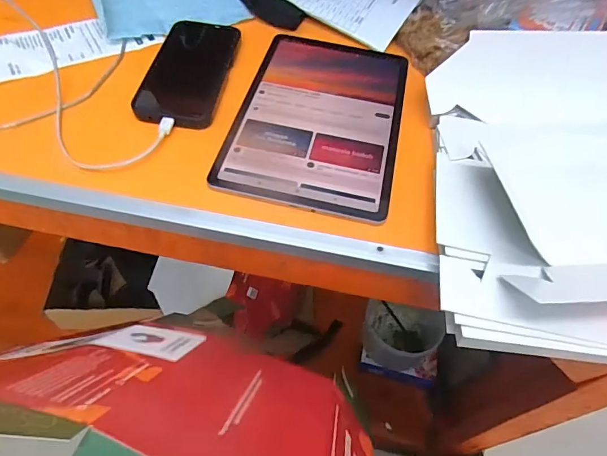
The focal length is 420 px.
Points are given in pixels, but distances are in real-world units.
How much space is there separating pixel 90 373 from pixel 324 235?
0.203 metres

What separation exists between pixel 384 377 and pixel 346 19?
0.743 meters

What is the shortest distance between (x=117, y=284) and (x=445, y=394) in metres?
0.815

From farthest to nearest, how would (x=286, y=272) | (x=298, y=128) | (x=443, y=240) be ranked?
(x=298, y=128) → (x=286, y=272) → (x=443, y=240)

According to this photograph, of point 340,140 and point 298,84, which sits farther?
point 298,84

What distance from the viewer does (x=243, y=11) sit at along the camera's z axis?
0.566m

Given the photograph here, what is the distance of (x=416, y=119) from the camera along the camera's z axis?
44.8 cm

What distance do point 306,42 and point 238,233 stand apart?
285 millimetres

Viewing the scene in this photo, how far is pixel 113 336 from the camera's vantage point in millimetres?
309

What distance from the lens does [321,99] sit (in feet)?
1.512

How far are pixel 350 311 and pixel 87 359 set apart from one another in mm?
774

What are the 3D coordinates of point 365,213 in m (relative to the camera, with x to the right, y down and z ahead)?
(0.055, -0.013, 0.375)

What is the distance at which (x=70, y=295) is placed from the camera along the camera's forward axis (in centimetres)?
99.4

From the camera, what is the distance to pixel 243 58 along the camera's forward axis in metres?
0.488

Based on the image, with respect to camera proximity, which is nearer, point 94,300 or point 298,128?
point 298,128

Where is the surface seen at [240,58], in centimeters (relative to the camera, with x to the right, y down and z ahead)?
(-7.3, -19.6, 49.1)

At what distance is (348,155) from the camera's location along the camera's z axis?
411 mm

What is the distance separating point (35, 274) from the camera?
1.159m

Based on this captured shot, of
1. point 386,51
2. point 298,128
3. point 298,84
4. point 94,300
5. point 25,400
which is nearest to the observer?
point 25,400

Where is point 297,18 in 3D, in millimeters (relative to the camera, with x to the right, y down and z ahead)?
(-8, -271, 550)

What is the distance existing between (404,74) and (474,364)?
66.3cm

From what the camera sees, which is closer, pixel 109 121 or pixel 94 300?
pixel 109 121

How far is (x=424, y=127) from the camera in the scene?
1.452 ft
